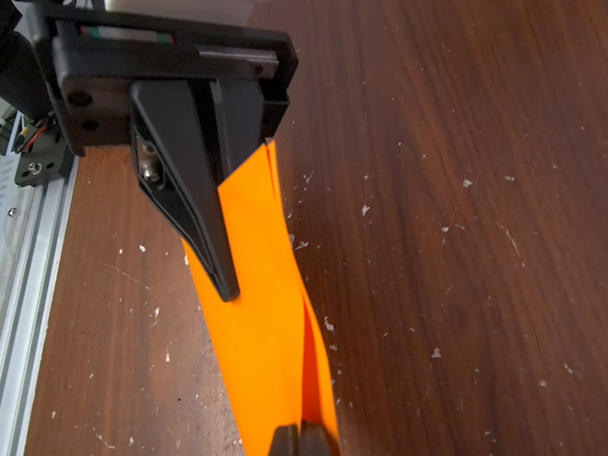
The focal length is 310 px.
### TCP to the orange sheet at (262, 329), side/vertical/depth components, in centimetres? Tell me briefly.
Shift 0.8 cm to the left, 1.8 cm up and 2.9 cm forward.

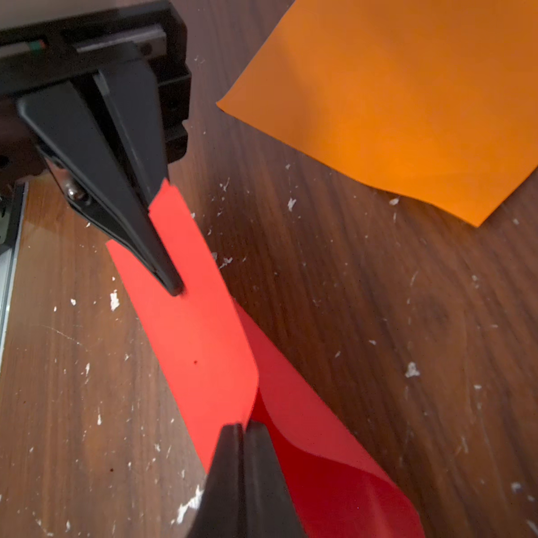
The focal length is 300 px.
### TCP to the orange paper sheet at (430, 96), side/vertical/depth components, in centimetres? Tell me briefly.
Shift 10.1 cm to the right, 9.4 cm up and 11.3 cm forward.

